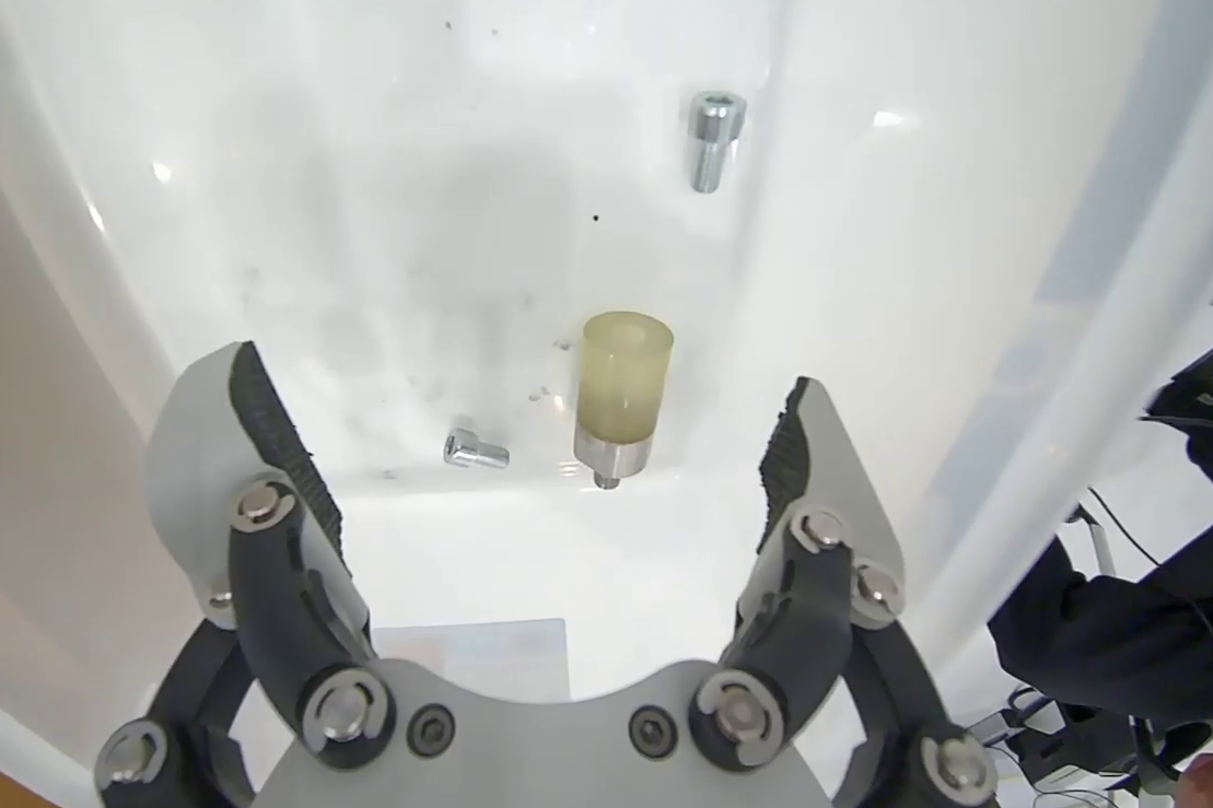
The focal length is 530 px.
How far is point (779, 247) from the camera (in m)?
0.144
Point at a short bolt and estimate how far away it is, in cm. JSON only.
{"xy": [473, 449], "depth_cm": 18.2}
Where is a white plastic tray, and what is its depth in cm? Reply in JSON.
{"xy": [15, 107], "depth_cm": 11.9}
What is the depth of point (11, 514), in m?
0.123
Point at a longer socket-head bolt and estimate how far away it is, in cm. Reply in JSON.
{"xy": [713, 133], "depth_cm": 12.6}
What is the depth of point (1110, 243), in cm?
14.4
